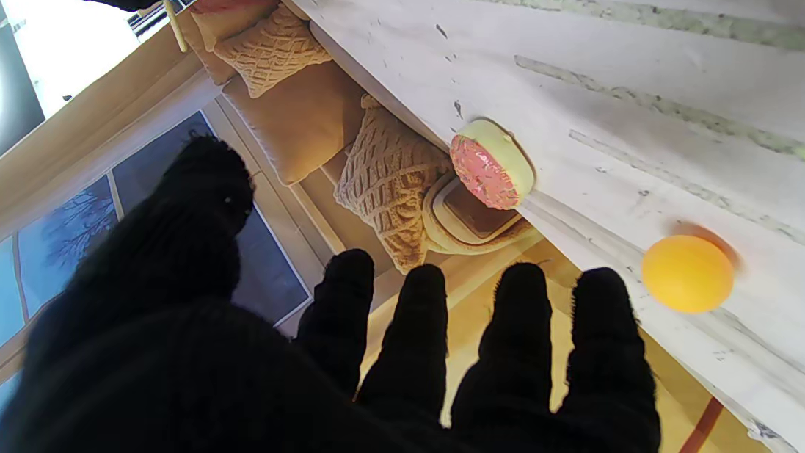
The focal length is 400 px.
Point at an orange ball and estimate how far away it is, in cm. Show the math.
Pixel: (687, 266)
Edges: (676, 309), (699, 238)
Size in pixels = √((699 − 676)² + (309 − 238)²) = 75 px
Real size ≈ 3.8 cm
Depth = focal length × real size / size in pixels = 400 × 3.8 / 75 = 20.3 cm
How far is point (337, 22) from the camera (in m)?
0.509
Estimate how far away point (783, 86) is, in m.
0.123
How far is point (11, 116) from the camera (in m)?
3.360
